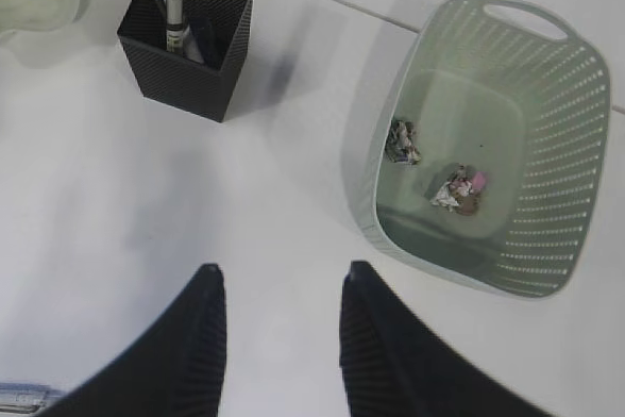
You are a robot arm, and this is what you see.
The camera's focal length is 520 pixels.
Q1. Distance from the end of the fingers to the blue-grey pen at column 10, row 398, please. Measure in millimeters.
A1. 349 mm

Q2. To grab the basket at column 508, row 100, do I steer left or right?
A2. Right

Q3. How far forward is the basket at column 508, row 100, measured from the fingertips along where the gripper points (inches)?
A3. 13.9 in

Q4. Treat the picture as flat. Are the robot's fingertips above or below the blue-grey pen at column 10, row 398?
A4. Above

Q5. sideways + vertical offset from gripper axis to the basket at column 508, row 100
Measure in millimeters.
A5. 211 mm to the right and 68 mm down

